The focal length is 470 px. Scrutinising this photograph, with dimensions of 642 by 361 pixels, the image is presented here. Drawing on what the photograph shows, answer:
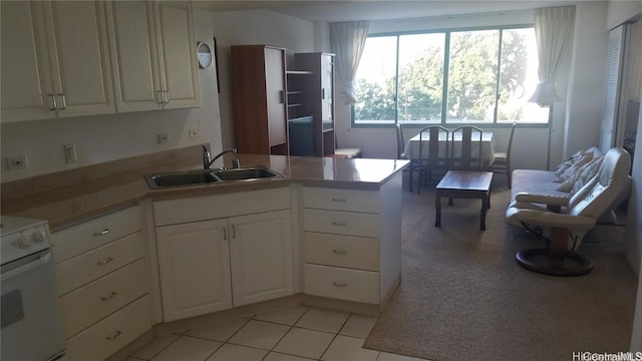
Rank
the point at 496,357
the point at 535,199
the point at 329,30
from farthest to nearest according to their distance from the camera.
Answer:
the point at 329,30
the point at 535,199
the point at 496,357

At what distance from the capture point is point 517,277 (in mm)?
3539

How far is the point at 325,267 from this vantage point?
10.0 feet

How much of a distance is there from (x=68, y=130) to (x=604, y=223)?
4.09 m

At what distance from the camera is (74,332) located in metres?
2.24

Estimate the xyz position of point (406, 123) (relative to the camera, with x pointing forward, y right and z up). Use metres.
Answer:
(7.80, 1.41, 0.93)

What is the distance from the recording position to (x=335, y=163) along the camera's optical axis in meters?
3.48

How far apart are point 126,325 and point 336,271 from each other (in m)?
1.26

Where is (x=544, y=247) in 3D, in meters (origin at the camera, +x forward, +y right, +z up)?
(4.08, 1.93, -0.58)

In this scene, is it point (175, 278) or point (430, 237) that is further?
point (430, 237)

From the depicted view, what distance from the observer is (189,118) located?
3.91 metres

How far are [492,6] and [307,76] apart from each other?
2681 mm

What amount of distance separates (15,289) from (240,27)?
168 inches

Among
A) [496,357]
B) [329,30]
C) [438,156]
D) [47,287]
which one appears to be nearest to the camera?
[47,287]

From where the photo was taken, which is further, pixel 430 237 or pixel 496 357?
pixel 430 237

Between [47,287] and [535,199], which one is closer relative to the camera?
[47,287]

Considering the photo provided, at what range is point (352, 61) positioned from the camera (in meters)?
7.79

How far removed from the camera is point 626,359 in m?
2.43

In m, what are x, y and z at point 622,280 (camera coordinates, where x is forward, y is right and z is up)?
(3.43, 2.19, -0.72)

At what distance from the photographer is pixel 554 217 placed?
351cm

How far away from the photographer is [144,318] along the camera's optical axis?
8.91 feet

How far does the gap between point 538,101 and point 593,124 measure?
2.45 feet

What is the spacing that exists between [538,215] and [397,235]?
1126mm
